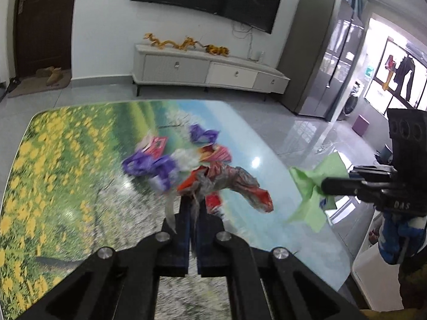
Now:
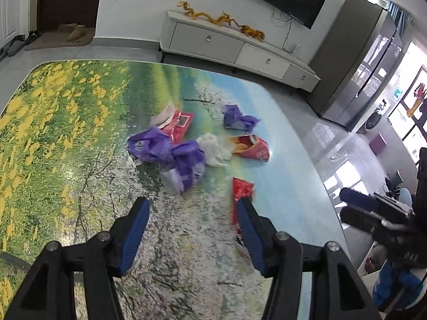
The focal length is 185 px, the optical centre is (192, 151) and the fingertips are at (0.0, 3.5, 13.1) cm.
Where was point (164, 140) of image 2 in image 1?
[147, 158]
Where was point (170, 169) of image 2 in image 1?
[154, 176]
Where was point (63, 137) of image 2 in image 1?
[74, 168]
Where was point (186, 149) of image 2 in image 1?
[162, 161]
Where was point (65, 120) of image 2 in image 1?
[72, 156]
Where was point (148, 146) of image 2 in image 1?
[136, 164]
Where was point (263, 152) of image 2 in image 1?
[224, 155]
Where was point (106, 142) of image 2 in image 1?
[107, 167]
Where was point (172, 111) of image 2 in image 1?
[151, 138]
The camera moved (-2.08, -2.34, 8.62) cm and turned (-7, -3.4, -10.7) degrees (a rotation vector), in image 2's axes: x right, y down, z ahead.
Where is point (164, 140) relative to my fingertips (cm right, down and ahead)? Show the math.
Match in image 1: (147, 158)
Lens distortion: small
Corrected for the turn = (147, 158) rotated by (7, 3.4, 10.7) degrees = (160, 128)
Parallax in y = 128 - 140 = -12 px
Pixels from centre = 128 - 151 = -23 px
Depth = (focal length * move down - pixels from centre * move ahead) / parallax = (185 * (-2.34) - (-23) * 8.62) / (-12) = (-432.9 - (-198.26)) / (-12) = -234.64 / (-12) = 19.6 cm
Right of the camera = (x - centre x) * depth / focal length = (164 - 192) * 19.6 / 185 = -3.0 cm
Down from the camera = (y - centre y) * depth / focal length = (140 - 151) * 19.6 / 185 = -1.2 cm
From the fingertips = (right, down, depth) - fingertips = (-3.0, -1.2, 19.6) - (0.0, 3.5, 13.1) = (-3.0, -4.7, 6.5) cm
Between the fingers? no
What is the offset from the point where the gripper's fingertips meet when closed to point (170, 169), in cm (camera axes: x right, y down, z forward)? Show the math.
Match in image 1: (154, 176)
Lens distortion: small
Corrected for the turn = (154, 176) rotated by (7, 3.4, 10.7) degrees = (164, 147)
Parallax in y = 147 - 169 = -22 px
Pixels from centre = 147 - 151 = -4 px
Depth = (focal length * move down - pixels from centre * move ahead) / parallax = (185 * (-2.34) - (-4) * 8.62) / (-22) = (-432.9 - (-34.48)) / (-22) = -398.42 / (-22) = 18.1 cm
Right of the camera = (x - centre x) * depth / focal length = (170 - 192) * 18.1 / 185 = -2.2 cm
Down from the camera = (y - centre y) * depth / focal length = (169 - 151) * 18.1 / 185 = 1.8 cm
From the fingertips = (right, down, depth) - fingertips = (-2.2, 1.8, 18.1) - (0.0, 3.5, 13.1) = (-2.2, -1.7, 5.0) cm
Between the fingers? no
